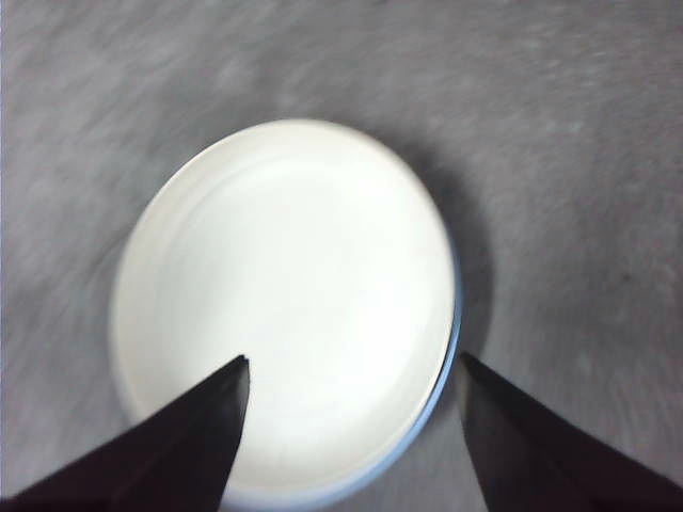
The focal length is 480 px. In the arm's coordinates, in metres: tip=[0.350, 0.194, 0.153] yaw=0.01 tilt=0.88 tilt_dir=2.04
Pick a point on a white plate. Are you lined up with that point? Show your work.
White plate: at (292, 250)
Spot straight below the gripper: (476, 409)
Gap right in the picture ≈ -0.096 m
Gap up in the picture ≈ 0.092 m
Picture right, in the arm's axes = (cos(yaw), sin(yaw)) = (cos(0.01), sin(0.01)) = (1.000, 0.010)
Picture up, in the arm's axes = (-sin(yaw), cos(yaw)) = (-0.010, 1.000)
Move = gap right · picture right + gap up · picture up = -0.096 · (1.000, 0.010) + 0.092 · (-0.010, 1.000) = (-0.097, 0.091) m
Target = tip + move = (0.350, 0.194) + (-0.097, 0.091) = (0.253, 0.285) m
Length of the move = √((-0.097)² + 0.091²) = 0.133 m
Lined up (within 0.02 m)? 0.133 ≥ 0.02, so no
